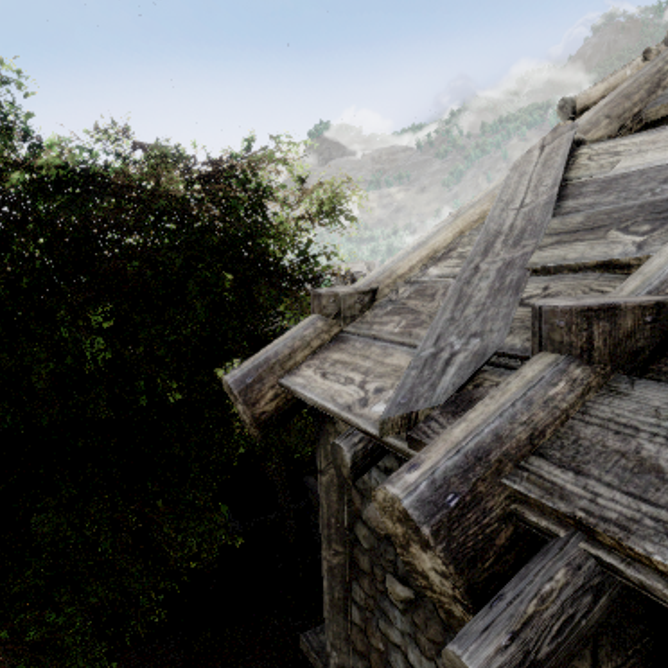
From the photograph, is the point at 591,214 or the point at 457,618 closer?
the point at 457,618

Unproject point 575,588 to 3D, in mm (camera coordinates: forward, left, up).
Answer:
(1456, -623, -653)

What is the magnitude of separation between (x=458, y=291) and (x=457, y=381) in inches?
32.2

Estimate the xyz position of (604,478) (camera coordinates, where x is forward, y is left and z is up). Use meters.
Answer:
(1.60, -0.77, -0.41)

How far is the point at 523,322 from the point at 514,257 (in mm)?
737

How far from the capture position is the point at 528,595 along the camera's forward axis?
149 cm

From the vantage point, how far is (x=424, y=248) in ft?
15.0

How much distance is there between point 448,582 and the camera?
1790 mm

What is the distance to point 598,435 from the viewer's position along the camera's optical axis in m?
1.76

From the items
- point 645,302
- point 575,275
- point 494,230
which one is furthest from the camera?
point 494,230

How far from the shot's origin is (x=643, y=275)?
2236 millimetres

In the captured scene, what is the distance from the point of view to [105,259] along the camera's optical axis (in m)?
6.87

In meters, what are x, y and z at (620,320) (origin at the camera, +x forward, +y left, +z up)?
(1.94, -0.99, 0.05)

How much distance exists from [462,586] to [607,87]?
7787 mm

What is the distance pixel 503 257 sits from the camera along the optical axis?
3.33 metres

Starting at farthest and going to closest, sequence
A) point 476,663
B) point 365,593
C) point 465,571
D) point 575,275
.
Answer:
point 365,593 > point 575,275 > point 465,571 > point 476,663

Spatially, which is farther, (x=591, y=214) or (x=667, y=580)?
(x=591, y=214)

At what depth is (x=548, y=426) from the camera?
189 cm

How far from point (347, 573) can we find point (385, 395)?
7.75ft

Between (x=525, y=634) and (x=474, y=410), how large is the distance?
789 millimetres

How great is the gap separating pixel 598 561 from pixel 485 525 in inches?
14.4

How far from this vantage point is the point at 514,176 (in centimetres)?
431

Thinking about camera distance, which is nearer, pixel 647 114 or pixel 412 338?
pixel 412 338
